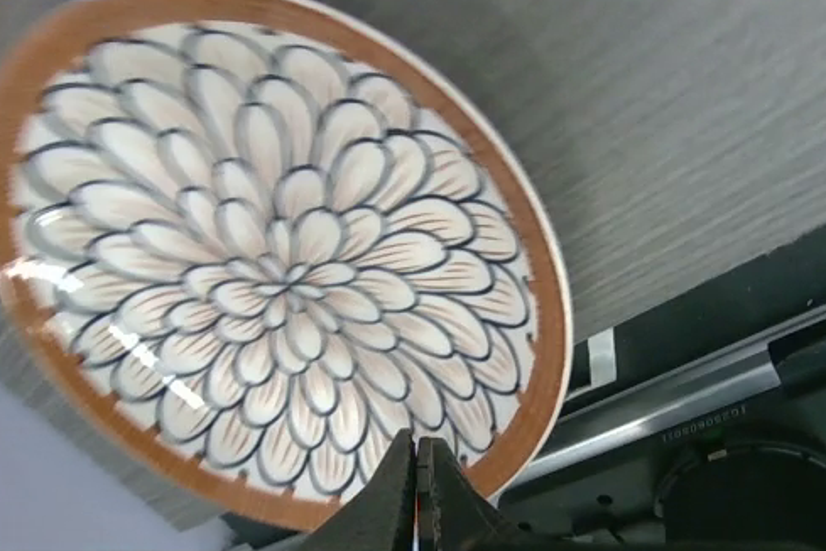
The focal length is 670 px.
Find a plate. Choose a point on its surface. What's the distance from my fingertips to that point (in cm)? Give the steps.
Where the fingertips would meet: at (420, 438), depth ≈ 14.9 cm
Plate: at (267, 247), depth ≈ 23.5 cm
Ahead = object depth − fingertip depth = 23.5 − 14.9 = 8.6 cm
Right of the fingertips ≈ -5.6 cm
Down from the fingertips ≈ -5.7 cm
Total distance = √(ahead² + right² + down²) = √(8.6² + (-5.6)² + (-5.7)²) = 11.7 cm
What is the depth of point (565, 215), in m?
0.212
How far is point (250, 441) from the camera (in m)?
0.278
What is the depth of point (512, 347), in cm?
22.0
